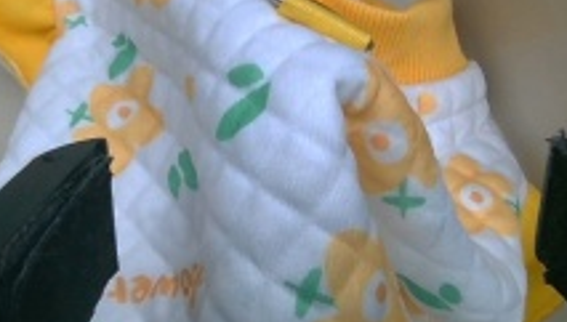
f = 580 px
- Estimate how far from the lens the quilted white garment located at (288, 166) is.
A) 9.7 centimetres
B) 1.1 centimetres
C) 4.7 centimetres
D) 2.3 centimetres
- A)
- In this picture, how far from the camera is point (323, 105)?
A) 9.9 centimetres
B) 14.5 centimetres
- A)
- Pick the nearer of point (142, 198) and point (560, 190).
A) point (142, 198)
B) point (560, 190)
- B)
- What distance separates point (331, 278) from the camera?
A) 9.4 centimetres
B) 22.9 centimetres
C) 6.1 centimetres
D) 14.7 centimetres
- A)
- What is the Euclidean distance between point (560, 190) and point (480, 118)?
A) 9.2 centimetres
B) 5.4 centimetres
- A)
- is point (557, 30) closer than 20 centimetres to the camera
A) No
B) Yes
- B)
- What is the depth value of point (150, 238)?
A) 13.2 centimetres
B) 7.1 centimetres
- A)
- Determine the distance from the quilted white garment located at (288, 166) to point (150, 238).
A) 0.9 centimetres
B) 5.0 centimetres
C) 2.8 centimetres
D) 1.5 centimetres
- B)
